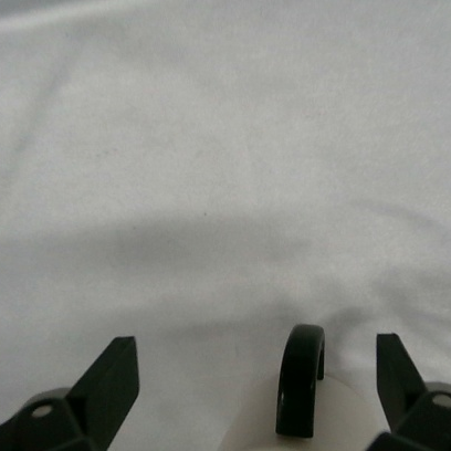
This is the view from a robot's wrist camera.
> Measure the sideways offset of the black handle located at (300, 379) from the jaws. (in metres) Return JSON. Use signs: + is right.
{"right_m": 0.017}
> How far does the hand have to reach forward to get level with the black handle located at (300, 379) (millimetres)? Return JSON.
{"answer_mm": 36}
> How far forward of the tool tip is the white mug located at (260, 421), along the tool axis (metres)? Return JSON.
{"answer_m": 0.063}
